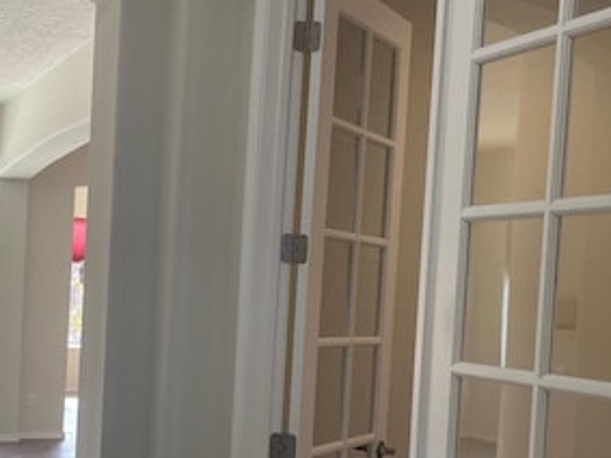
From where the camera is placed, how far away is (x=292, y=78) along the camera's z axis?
10.4ft

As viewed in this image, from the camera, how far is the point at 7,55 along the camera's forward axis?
7194 mm

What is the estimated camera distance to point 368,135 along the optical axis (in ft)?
11.7

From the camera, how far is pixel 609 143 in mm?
2067

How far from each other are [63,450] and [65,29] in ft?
13.5

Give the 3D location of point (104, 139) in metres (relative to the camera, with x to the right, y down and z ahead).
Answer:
(-0.63, -0.28, 3.32)

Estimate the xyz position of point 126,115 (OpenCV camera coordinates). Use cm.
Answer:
(-54, -34, 324)

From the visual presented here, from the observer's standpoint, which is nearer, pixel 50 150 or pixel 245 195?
pixel 245 195

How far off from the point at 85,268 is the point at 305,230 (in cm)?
78

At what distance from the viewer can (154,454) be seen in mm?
3164

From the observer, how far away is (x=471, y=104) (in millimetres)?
2391

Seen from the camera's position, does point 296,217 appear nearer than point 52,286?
Yes

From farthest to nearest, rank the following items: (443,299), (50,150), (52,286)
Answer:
1. (52,286)
2. (50,150)
3. (443,299)

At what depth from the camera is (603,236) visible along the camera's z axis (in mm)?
2065

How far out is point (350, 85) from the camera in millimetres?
3483

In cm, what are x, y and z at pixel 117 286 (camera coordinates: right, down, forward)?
(-57, 17, 320)

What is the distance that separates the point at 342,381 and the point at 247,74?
102 cm

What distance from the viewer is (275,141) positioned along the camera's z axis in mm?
3130

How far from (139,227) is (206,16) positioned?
2.14 feet

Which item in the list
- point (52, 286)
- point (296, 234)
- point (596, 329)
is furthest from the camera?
point (52, 286)

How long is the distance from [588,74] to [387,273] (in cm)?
165

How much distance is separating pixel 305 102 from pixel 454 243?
3.12ft
